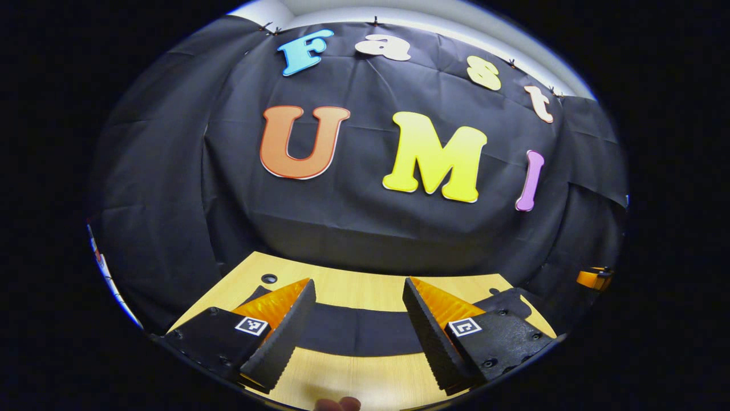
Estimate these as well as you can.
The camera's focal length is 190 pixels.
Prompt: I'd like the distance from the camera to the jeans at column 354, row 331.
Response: The depth is 0.33 m.

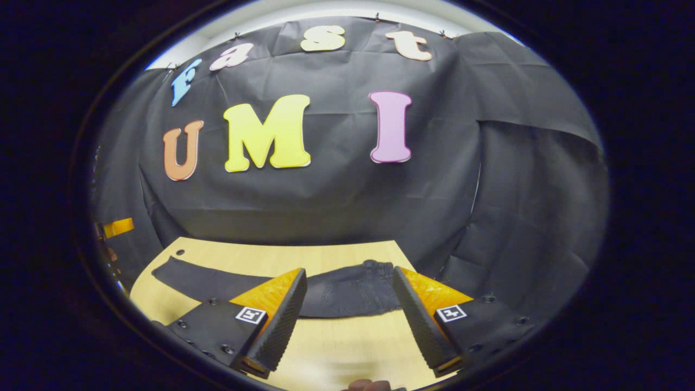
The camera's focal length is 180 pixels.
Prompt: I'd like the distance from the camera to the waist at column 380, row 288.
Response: The depth is 0.44 m.

